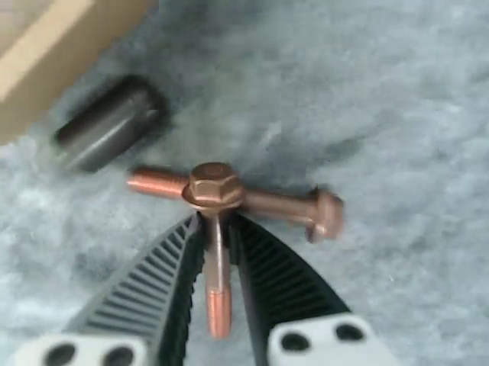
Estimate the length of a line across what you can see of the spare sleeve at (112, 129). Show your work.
True span ≈ 1.7 cm
Opposite edges: (92, 103), (127, 149)
Apparent span = √((127 − 92)² + (149 − 103)²) = 58 px
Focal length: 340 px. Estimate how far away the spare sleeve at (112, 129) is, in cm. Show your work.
Depth = focal length × true span / apparent span = 340 × 1.7 / 58 = 10.0 cm
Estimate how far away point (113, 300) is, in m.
0.09
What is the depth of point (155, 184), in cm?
11.9
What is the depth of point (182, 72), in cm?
11.5
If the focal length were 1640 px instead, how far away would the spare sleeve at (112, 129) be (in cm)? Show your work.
Depth = focal length × true span / apparent span = 1640 × 1.7 / 58 = 48.1 cm
